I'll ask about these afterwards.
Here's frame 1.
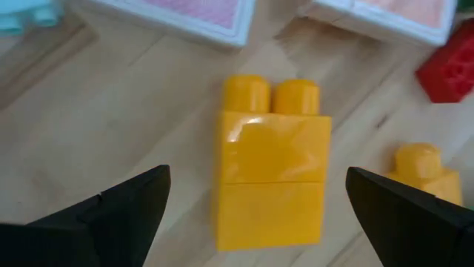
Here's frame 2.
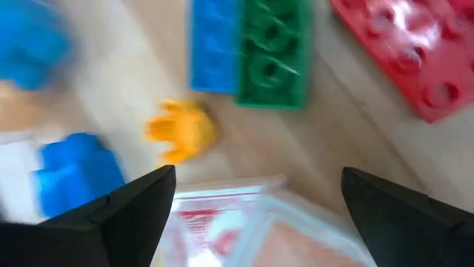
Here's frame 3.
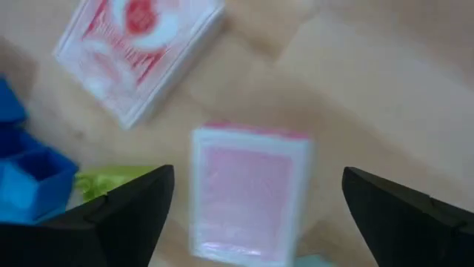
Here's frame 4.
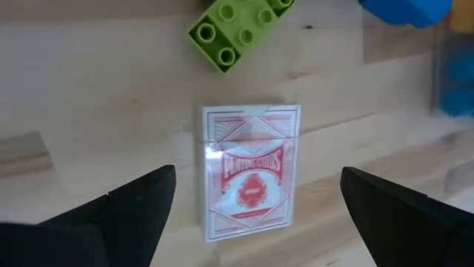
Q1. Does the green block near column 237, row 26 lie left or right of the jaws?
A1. Left

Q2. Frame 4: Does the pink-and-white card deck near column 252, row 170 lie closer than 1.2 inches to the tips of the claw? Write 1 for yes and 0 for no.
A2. 0

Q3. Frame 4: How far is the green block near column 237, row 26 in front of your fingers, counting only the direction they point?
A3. 2.0 inches

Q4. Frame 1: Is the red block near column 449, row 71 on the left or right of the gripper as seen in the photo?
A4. Right

